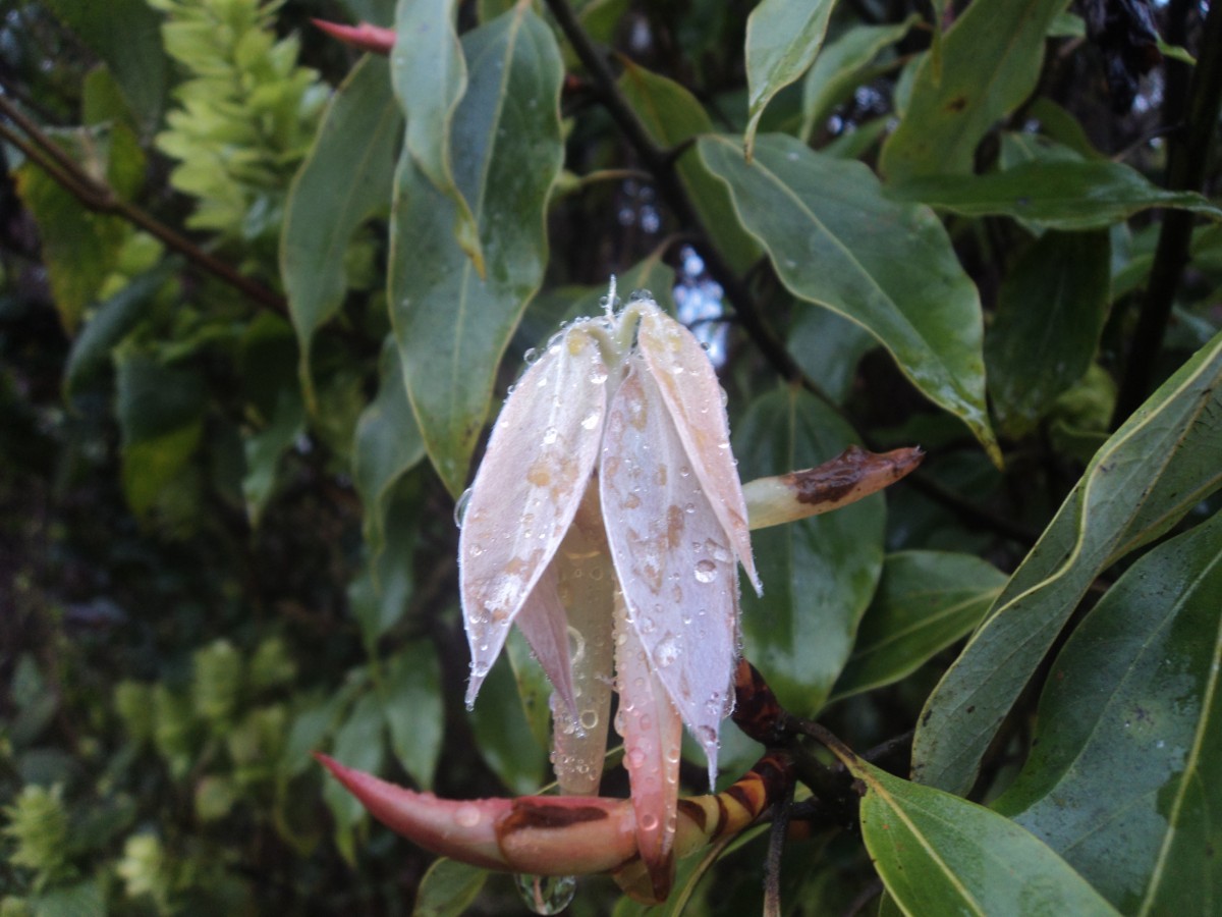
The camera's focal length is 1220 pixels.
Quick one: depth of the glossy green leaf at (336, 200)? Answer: The glossy green leaf at (336, 200) has a depth from the camera of 22.3 centimeters.
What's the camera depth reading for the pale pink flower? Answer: The distance between the lens and the pale pink flower is 12.3 centimeters.
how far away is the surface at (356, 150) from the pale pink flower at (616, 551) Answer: The distance separating the pale pink flower at (616, 551) and the surface at (356, 150) is roughly 12.9 centimeters.
